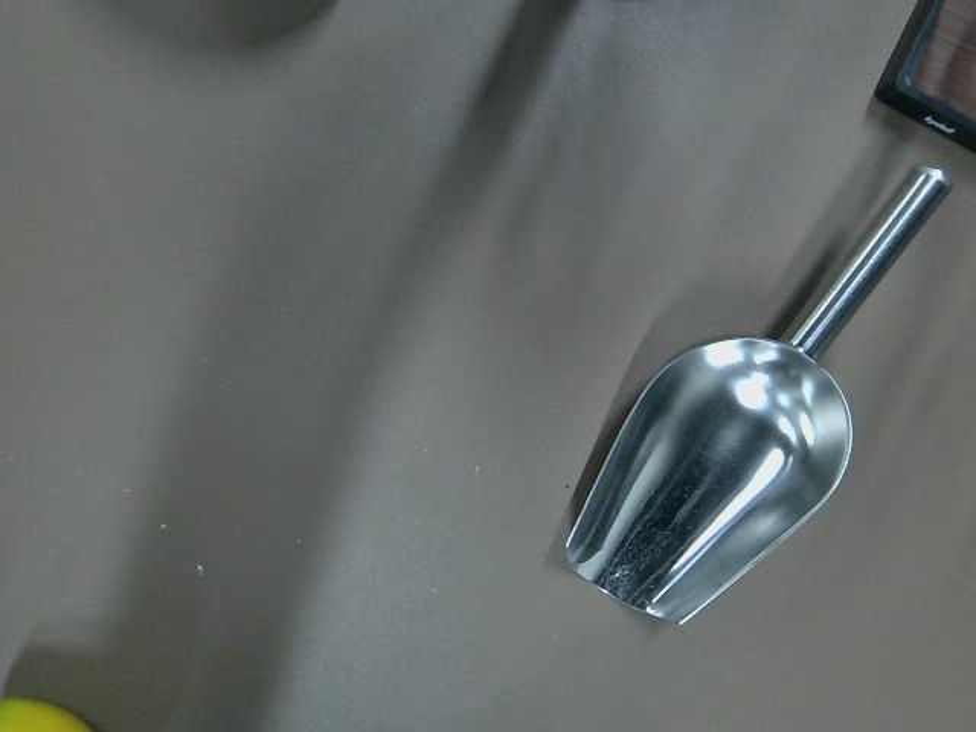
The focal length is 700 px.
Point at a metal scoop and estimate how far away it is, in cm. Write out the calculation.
Location: (729, 450)
Edges: (732, 339), (844, 471)
Apparent span = √((844 - 732)² + (471 - 339)²) = 173 px
Actual span ≈ 7.8 cm
Depth = focal length · actual span / apparent span = 700 · 7.8 / 173 = 31.6 cm
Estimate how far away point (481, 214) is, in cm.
34.0
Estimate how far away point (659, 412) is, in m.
0.32
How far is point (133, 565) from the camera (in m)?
0.34
